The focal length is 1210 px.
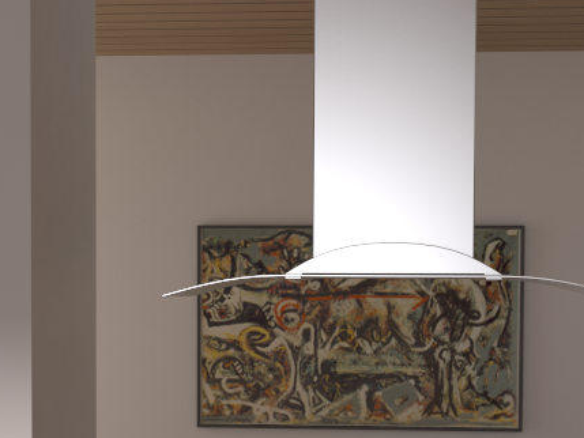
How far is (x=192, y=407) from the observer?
4.76 m

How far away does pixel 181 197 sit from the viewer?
4.81 metres

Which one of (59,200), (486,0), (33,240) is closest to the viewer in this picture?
(33,240)

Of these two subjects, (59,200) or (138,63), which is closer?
(59,200)

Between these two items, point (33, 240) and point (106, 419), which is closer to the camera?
point (33, 240)

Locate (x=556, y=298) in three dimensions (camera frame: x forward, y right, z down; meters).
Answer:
(4.66, 1.02, 0.31)

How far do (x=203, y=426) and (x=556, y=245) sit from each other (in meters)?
1.55

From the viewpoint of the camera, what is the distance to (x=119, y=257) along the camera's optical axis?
4820 mm

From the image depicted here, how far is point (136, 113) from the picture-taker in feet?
15.9

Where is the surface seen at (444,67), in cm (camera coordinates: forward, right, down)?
(188, 23, -23)

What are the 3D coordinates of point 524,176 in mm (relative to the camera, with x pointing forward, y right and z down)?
(4701, 900, -163)

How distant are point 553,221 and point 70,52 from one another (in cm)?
295

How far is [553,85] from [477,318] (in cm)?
95

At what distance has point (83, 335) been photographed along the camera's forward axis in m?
2.15

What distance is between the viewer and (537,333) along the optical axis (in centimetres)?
466

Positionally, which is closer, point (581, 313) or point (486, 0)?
point (486, 0)

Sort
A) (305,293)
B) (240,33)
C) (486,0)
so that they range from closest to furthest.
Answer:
(486,0)
(240,33)
(305,293)

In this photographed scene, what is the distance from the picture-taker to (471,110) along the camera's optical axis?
6.15ft

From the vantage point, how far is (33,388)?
184 cm

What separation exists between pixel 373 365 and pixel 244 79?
1.23m

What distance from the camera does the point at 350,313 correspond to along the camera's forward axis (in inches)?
186

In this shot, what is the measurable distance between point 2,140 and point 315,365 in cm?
298

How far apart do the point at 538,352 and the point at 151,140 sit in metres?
1.73
